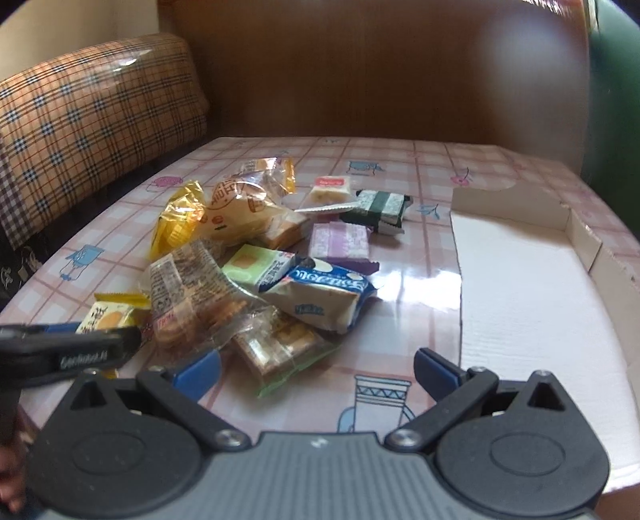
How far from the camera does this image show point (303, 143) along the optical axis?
517 mm

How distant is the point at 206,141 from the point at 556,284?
1.169 m

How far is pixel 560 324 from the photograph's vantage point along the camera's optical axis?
0.558 feet

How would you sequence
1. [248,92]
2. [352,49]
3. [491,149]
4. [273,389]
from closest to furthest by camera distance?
[273,389] < [491,149] < [352,49] < [248,92]

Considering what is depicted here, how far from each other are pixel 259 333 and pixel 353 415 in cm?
6.9

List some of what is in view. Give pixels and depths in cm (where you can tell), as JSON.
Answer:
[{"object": "plaid cushion", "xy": [80, 120]}, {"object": "blue-and-white packet", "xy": [320, 296], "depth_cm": 16.6}, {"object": "brown wooden panel", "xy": [360, 72], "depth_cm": 78.3}, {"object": "shallow white cardboard tray", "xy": [508, 200], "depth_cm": 27.1}]

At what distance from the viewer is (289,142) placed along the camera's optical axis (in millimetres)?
529

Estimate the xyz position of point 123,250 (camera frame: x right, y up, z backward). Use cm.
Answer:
(-22.5, 3.3, -28.4)

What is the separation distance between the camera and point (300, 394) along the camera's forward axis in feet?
0.519

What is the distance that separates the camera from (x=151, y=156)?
2.527 ft

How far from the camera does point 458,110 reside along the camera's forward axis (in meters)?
0.768

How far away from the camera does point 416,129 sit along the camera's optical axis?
85.9 cm

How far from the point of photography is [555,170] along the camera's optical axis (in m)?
0.408

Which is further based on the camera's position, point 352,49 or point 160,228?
point 352,49

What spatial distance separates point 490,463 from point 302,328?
135mm

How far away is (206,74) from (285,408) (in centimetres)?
119.5

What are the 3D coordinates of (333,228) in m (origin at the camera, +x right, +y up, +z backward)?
(0.011, 0.042, -0.243)
